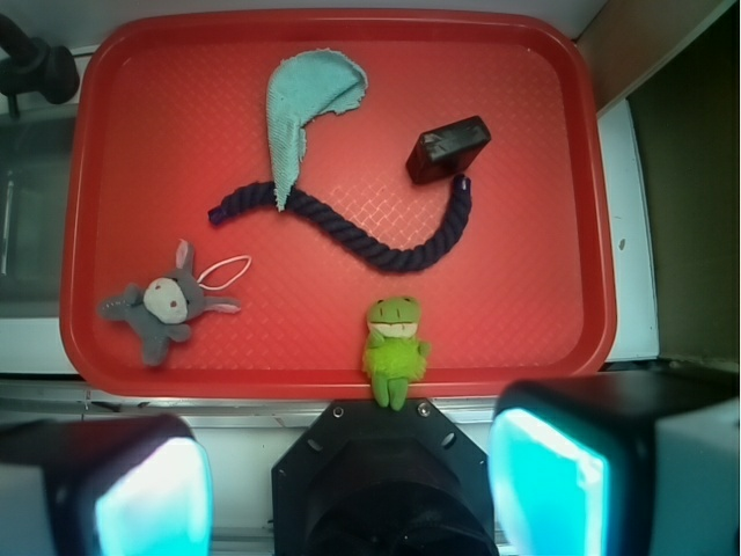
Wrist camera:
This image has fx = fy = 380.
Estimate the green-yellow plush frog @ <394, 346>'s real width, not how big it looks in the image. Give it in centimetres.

4.5

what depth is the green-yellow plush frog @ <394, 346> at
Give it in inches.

10.3

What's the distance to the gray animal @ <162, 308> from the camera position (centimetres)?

24.1

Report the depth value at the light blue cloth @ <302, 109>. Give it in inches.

11.8

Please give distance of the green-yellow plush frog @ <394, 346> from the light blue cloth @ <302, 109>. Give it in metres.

0.198

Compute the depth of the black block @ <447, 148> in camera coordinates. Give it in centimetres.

27.2

